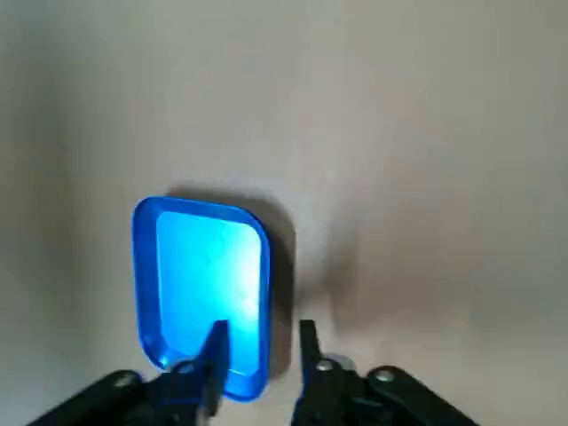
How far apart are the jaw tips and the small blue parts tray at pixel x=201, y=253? About 2.2 inches
